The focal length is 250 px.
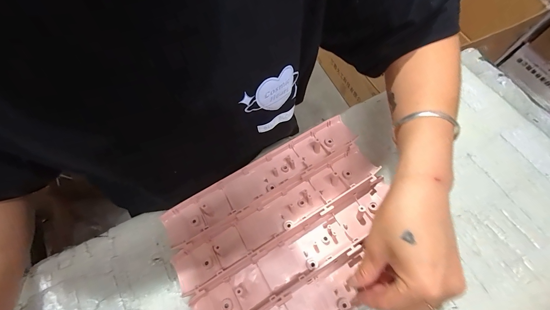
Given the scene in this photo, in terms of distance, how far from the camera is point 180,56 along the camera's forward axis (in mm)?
330

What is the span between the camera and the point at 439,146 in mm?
211

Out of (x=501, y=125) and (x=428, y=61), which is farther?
(x=501, y=125)

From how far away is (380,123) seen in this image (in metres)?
0.367

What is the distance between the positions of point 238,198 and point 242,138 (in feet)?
0.280

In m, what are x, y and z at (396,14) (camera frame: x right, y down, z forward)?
(0.112, -0.129, 0.225)

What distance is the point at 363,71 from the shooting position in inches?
12.98

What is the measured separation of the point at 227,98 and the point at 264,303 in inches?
10.18

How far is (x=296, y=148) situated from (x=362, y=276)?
17.7cm

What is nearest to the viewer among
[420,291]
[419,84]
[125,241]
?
[420,291]

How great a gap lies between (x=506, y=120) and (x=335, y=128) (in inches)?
10.23

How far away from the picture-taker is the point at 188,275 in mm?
282

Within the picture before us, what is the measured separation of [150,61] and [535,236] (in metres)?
0.534

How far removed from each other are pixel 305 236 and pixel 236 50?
258 millimetres

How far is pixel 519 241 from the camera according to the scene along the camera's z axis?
301 millimetres

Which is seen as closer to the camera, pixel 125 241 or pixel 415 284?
pixel 415 284

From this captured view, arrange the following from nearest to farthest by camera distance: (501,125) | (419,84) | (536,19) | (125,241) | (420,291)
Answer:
(420,291)
(419,84)
(125,241)
(501,125)
(536,19)

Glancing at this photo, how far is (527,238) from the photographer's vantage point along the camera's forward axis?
30.2 cm

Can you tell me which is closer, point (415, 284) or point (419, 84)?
point (415, 284)

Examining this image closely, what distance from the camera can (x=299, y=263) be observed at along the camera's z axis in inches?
11.42

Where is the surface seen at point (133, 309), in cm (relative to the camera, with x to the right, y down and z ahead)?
(-16.0, 17.4, 27.7)

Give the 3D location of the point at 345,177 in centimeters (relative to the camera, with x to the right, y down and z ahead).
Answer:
(9.4, 3.0, 33.0)

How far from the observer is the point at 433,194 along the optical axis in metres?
0.198
